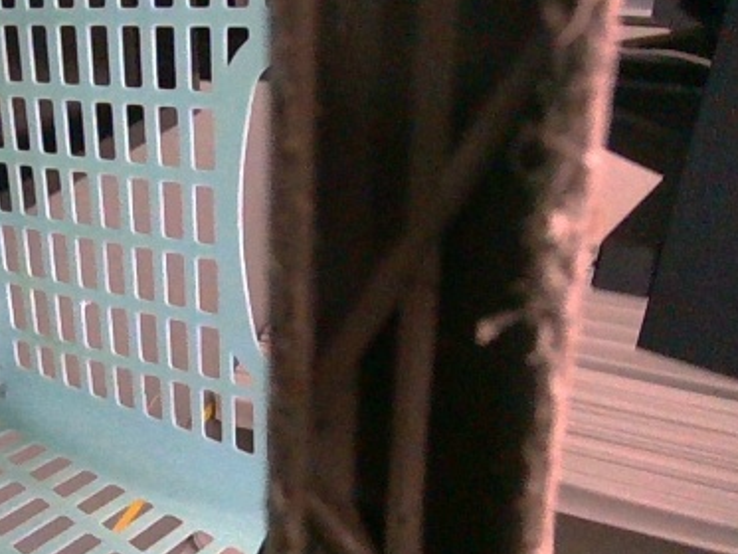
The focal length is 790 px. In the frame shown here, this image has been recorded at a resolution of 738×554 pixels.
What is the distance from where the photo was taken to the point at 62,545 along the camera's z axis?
0.273m

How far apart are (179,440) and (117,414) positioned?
32 mm

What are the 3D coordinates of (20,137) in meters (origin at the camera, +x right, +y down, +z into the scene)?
(-0.140, -0.056, 0.307)

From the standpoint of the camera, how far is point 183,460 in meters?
0.313

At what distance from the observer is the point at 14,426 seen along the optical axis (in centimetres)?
34.2

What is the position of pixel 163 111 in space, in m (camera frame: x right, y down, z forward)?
(-0.075, -0.060, 0.283)

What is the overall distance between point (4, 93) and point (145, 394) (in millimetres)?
131

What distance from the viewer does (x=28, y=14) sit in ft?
0.979

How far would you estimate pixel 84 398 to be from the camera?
0.330m

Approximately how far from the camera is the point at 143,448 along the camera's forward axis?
1.048 feet

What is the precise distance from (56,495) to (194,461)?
0.056m

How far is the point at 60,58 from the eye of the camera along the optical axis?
29.7 centimetres

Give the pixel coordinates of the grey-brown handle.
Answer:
(422, 222)

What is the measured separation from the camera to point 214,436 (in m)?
0.311

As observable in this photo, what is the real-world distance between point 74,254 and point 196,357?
7.1 centimetres
